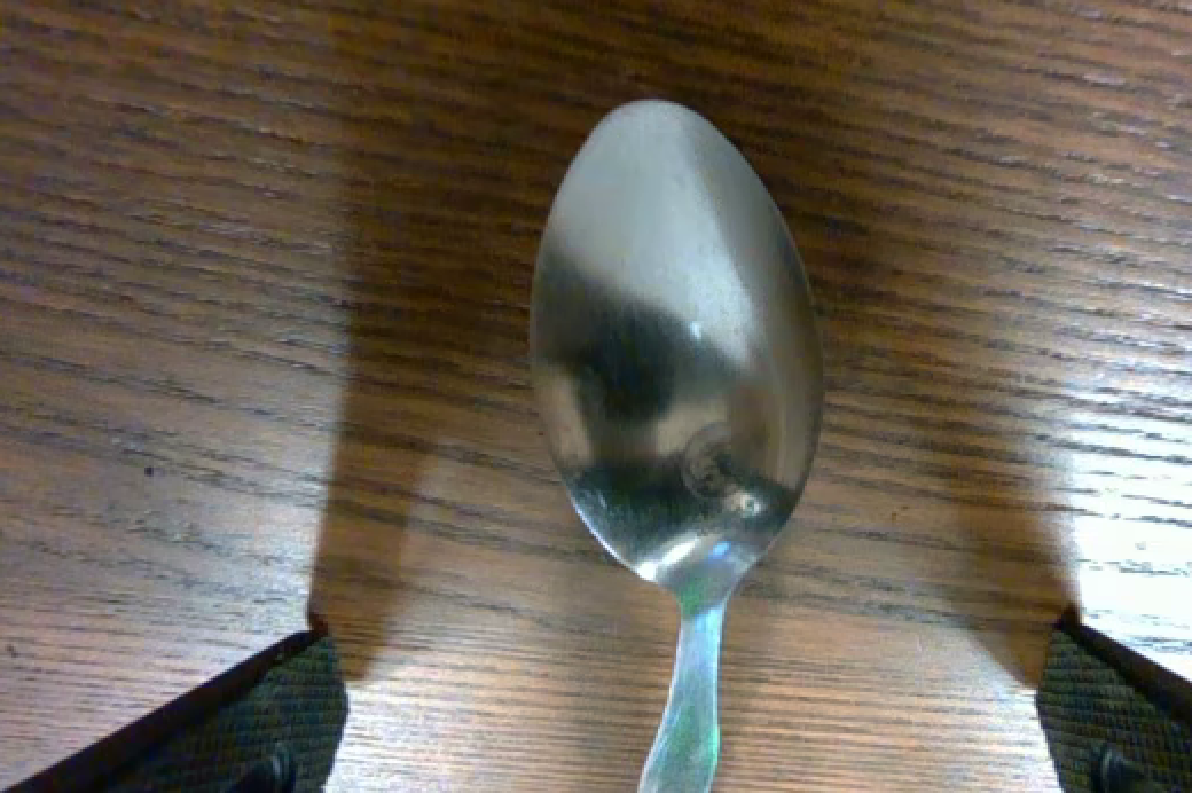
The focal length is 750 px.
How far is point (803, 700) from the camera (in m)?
0.100
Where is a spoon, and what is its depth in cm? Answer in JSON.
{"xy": [677, 354], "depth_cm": 6.2}
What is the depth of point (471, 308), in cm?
7.4
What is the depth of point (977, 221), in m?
0.069
